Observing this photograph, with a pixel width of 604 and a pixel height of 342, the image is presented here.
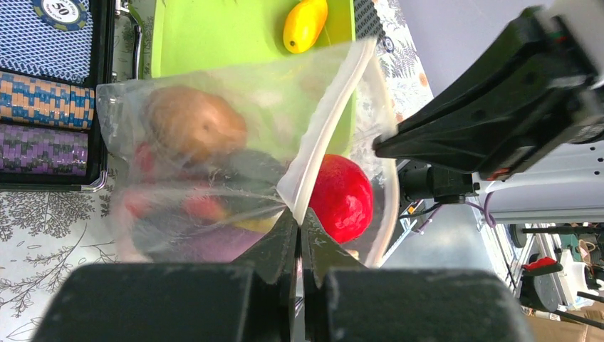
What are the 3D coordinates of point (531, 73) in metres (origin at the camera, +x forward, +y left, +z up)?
(0.163, -0.123, 0.054)

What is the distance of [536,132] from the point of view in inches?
7.45

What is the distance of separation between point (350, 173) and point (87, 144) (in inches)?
9.16

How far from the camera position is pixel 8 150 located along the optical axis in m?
0.235

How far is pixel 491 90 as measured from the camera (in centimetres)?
18.5

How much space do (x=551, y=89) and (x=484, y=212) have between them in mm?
788

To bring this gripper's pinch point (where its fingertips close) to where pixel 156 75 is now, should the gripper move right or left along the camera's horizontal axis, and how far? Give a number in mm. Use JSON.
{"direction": "left", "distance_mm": 134}

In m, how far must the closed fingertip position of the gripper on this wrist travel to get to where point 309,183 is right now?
0.029

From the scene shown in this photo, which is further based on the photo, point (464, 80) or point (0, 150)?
point (0, 150)

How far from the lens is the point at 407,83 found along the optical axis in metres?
0.723

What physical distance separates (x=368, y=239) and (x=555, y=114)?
0.147m

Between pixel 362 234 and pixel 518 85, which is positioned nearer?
pixel 518 85

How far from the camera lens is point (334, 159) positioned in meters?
0.237

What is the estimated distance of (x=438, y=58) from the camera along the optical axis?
0.785m

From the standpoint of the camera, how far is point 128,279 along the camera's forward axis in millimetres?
33

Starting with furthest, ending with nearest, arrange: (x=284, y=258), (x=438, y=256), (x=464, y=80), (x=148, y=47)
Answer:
(x=438, y=256) > (x=148, y=47) > (x=464, y=80) > (x=284, y=258)

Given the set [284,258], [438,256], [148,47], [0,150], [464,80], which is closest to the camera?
[284,258]

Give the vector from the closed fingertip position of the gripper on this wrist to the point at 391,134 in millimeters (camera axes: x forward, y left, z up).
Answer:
(82, -69, 49)

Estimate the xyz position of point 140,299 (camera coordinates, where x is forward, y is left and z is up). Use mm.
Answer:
(31, 17, -13)

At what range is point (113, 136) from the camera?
279 millimetres

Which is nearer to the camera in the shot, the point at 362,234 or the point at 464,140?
the point at 464,140

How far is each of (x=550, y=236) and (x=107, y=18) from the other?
145.8cm

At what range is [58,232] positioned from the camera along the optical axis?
28.2 cm

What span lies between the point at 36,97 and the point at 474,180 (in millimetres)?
578

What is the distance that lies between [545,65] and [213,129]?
0.207 meters

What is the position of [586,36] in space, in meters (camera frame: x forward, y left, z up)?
(0.160, -0.149, 0.072)

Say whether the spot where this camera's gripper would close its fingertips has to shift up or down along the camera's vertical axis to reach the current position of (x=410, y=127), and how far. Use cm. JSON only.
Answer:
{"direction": "up", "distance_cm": 5.3}
